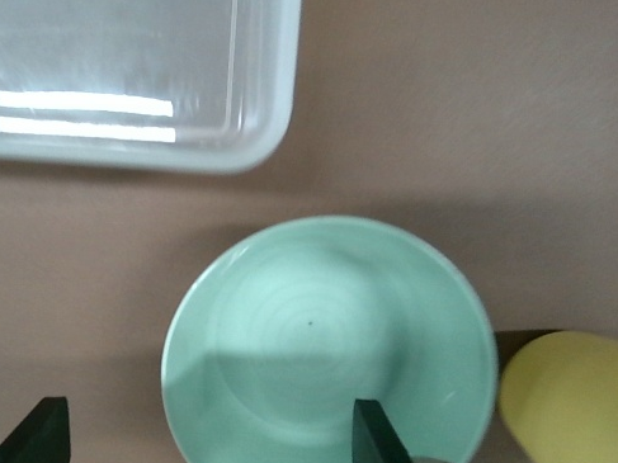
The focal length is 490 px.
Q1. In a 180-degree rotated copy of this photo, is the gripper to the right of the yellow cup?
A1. yes

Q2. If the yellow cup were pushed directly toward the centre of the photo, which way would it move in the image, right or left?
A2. left

